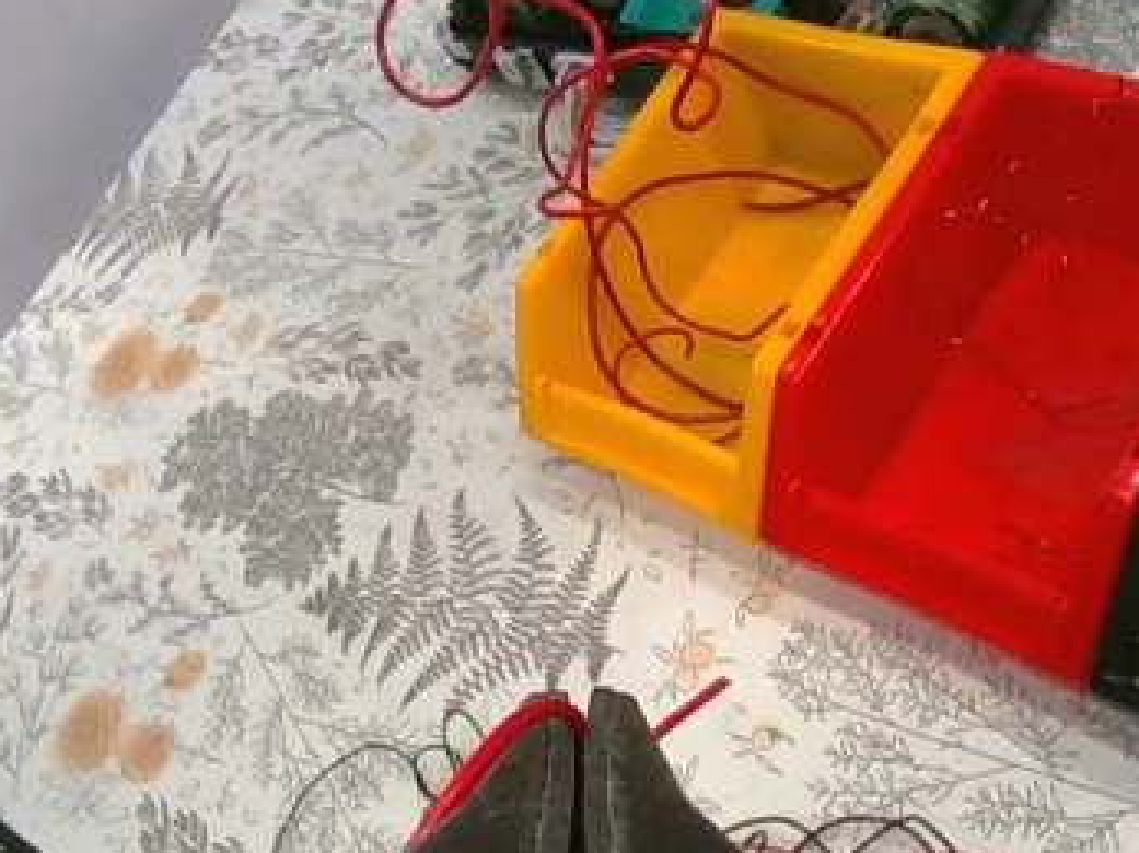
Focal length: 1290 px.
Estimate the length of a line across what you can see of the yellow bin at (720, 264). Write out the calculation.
Physical size ≈ 18.1 cm
Edges: (610, 466), (818, 28)
Size in pixels = √((818 − 610)² + (466 − 28)²) = 485 px
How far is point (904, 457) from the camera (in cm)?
46.9
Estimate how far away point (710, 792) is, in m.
0.449
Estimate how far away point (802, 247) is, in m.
0.537
